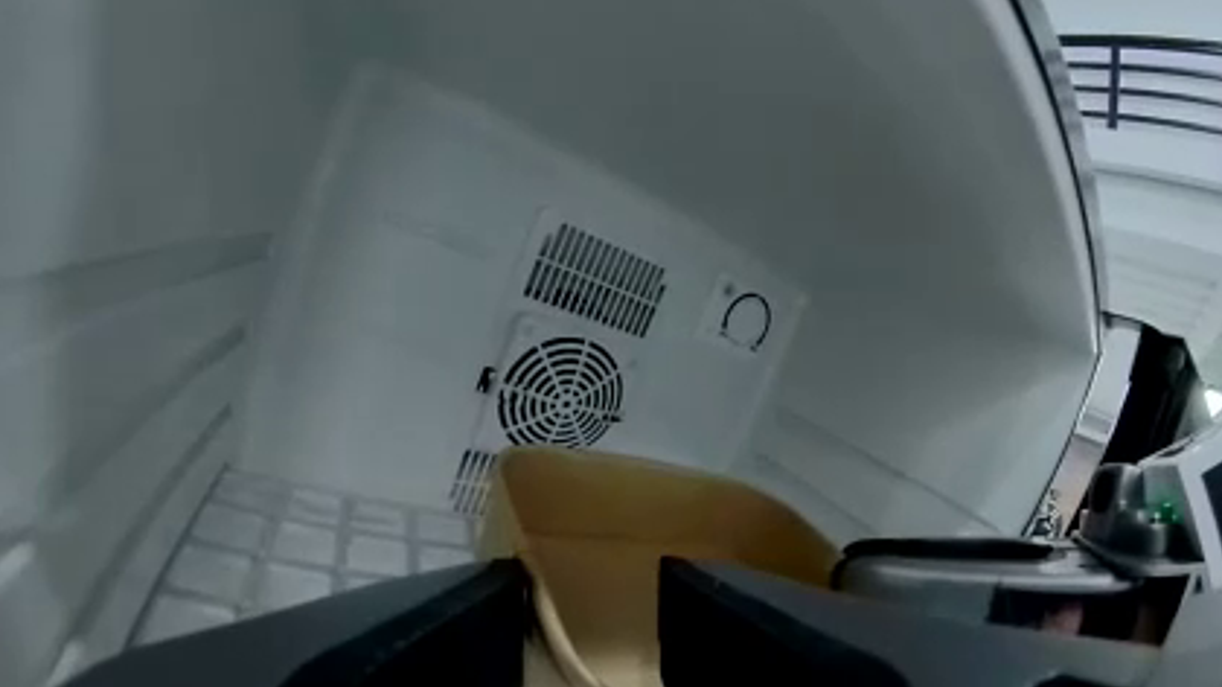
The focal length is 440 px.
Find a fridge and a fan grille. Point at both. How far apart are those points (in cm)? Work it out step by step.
Fridge: pixel (376, 30), depth ~ 15.3 cm
Fan grille: pixel (562, 391), depth ~ 26.2 cm
Difference across the image ~ 17.9 cm
Depth difference = 26.2 - 15.3 = 10.9 cm
Straight-line distance = sqrt(difference across the image**2 + depth difference**2) = sqrt(17.9**2 + 10.9**2) = 21.0 cm
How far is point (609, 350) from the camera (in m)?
0.273
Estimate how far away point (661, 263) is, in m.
0.277
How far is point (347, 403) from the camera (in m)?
0.229
